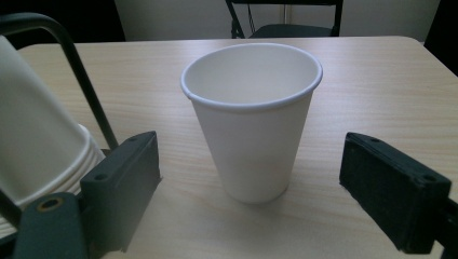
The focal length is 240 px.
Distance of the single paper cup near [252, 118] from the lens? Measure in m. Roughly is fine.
~0.11 meters
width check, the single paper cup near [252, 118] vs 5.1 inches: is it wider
no
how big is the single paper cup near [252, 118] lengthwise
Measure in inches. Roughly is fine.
~4 inches
